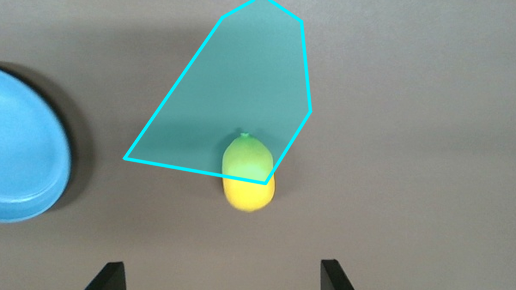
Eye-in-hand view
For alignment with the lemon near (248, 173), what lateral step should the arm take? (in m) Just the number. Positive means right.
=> +0.015
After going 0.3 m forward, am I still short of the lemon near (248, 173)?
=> No.
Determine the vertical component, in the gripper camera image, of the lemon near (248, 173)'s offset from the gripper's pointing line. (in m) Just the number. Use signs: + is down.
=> -0.007
